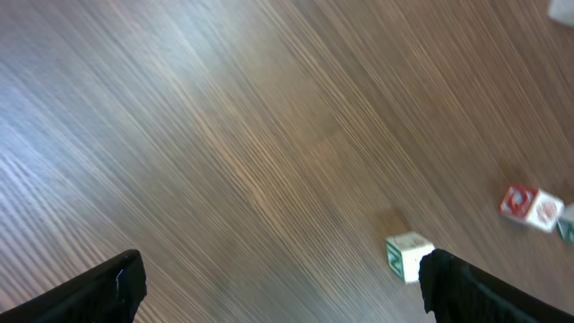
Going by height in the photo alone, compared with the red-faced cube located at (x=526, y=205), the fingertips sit lower.
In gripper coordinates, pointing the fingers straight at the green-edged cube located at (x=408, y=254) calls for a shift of 4.0 in right and 4.1 in down.
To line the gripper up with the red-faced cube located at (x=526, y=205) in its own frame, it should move 8.5 in right and 3.0 in down.
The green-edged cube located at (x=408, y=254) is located 7.3 in from the end effector's fingertips.
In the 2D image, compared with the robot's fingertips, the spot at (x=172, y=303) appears lower.
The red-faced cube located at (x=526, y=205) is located 10.7 in from the end effector's fingertips.
